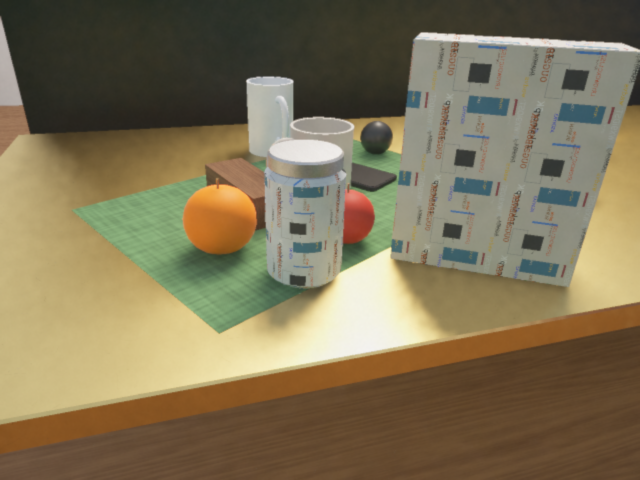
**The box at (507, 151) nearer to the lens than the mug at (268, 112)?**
Yes

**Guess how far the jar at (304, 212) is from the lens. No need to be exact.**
About 41 cm

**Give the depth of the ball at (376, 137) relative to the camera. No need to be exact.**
About 78 cm

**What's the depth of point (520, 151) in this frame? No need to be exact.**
About 42 cm

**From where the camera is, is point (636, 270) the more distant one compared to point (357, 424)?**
No

